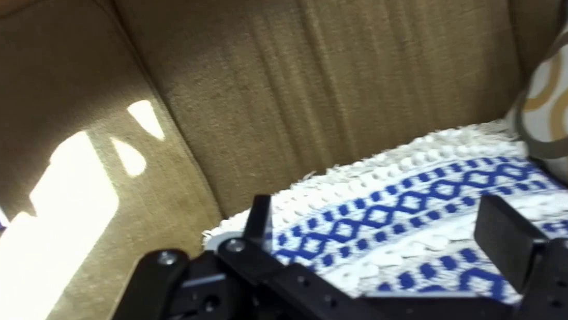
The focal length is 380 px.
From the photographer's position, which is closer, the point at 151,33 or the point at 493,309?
the point at 493,309

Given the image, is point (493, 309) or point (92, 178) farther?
point (92, 178)

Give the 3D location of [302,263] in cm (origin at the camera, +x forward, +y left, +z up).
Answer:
(41.7, -2.1, -11.4)

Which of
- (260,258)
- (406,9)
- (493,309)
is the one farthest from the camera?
(406,9)

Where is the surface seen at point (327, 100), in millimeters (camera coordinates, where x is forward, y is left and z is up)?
(544, -62, 86)

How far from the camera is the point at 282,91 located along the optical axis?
0.543 metres

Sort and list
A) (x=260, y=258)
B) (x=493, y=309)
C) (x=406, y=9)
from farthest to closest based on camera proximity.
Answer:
(x=406, y=9), (x=260, y=258), (x=493, y=309)

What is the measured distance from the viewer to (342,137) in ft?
1.819

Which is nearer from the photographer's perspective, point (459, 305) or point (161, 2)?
point (459, 305)

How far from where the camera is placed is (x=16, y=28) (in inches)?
21.08

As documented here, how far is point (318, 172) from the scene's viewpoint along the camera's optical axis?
1.861 ft

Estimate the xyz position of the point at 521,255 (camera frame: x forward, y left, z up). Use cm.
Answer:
(12.4, -8.0, -3.2)

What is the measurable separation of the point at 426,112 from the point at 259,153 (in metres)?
0.251

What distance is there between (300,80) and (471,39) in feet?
0.816

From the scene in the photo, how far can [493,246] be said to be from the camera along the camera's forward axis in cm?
14.2

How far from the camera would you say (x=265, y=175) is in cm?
57.0

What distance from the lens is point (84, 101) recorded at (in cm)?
55.3

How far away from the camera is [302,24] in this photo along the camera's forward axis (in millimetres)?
524

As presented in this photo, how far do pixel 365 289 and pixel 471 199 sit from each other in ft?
0.525

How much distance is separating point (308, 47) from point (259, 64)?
0.072 meters

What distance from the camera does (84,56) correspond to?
1.775ft

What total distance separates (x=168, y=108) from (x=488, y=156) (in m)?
0.437

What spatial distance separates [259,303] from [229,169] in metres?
0.481
